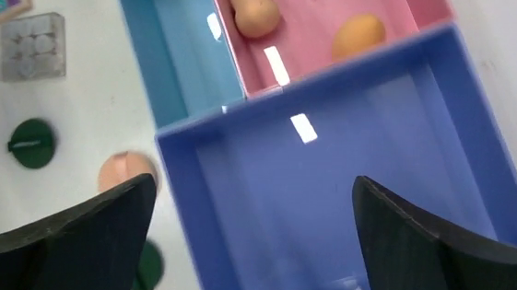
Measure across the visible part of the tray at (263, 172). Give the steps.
True size ≈ 22.4 cm
Opposite edges: (191, 252), (500, 135)
Size in the image = √((500 - 191)² + (252 - 135)²) = 330 px
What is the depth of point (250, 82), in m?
0.281
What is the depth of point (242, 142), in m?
0.327
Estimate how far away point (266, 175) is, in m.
0.321
